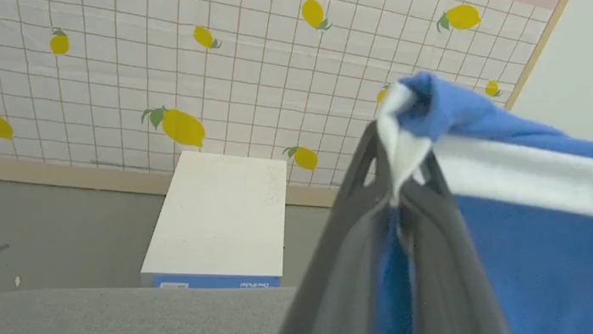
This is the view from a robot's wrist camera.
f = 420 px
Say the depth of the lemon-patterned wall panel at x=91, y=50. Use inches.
30.8 in
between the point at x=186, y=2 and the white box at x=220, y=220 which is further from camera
the white box at x=220, y=220
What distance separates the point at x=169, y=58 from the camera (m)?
0.793 m
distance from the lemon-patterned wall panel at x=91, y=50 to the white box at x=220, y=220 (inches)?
14.8 in
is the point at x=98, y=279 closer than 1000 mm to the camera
yes
